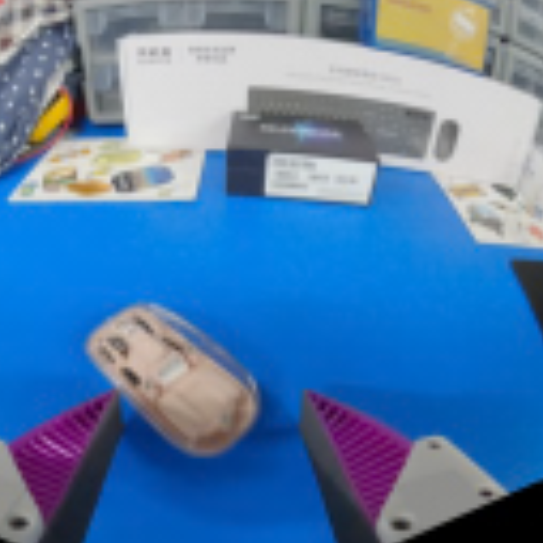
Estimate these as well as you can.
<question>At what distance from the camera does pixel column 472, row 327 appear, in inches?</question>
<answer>Approximately 10.3 inches</answer>
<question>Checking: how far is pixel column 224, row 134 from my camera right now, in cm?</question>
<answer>Approximately 40.6 centimetres</answer>
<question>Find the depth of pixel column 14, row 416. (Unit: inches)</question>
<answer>Approximately 6.8 inches</answer>
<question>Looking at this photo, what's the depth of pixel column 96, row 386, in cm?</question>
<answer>Approximately 20.1 centimetres</answer>
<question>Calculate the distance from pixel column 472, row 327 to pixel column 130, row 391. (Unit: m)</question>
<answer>Approximately 0.249 metres</answer>
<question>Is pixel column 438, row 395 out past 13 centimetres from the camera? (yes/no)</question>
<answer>Yes</answer>
